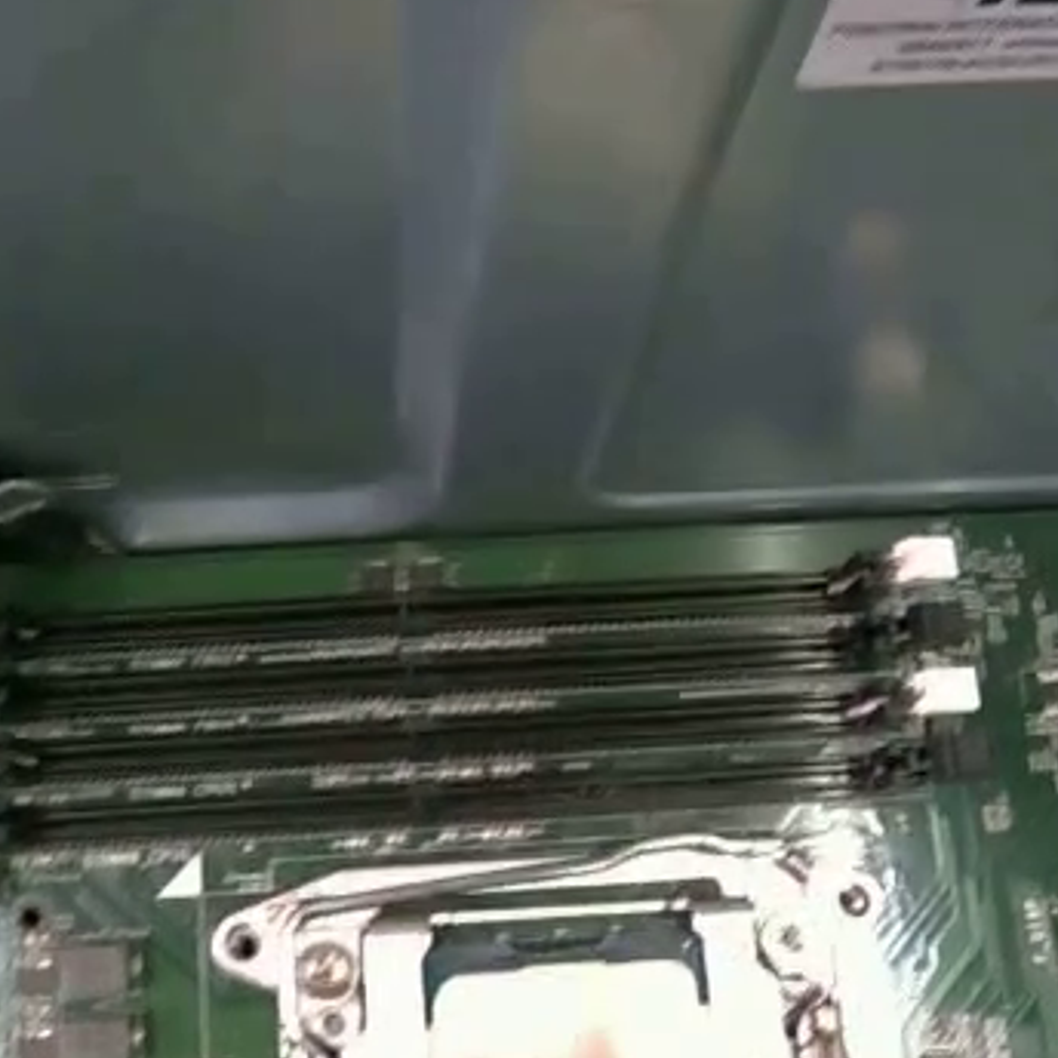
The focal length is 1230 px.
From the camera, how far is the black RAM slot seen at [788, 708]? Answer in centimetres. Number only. 19.3
